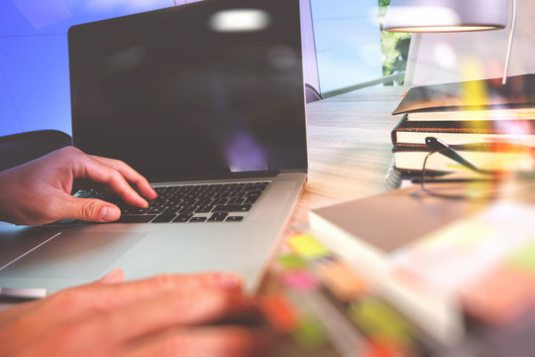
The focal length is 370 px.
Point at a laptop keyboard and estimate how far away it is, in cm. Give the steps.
Location: (190, 203)
Opposite edges: (75, 195), (260, 195)
Apparent span = 260 - 75 = 185 px
Real span ≈ 26.5 cm
Distance from the camera = focal length × real span / apparent span = 370 × 26.5 / 185 = 53.0 cm
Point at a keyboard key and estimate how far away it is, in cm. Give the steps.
Location: (232, 208)
Opposite edges: (212, 210), (252, 206)
Apparent span = √((252 - 212)² + (210 - 206)²) = 40 px
Real span ≈ 5.3 cm
Distance from the camera = focal length × real span / apparent span = 370 × 5.3 / 40 = 49.0 cm
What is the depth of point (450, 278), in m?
0.20
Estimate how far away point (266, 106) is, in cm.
59.6
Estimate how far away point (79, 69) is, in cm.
75.3
